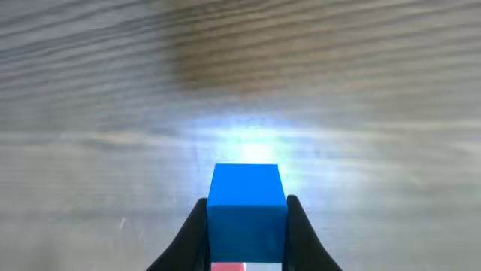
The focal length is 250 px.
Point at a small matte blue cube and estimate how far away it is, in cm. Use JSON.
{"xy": [246, 200], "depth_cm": 8.3}
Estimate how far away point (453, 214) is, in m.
0.22
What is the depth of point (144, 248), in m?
0.23
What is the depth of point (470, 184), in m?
0.21
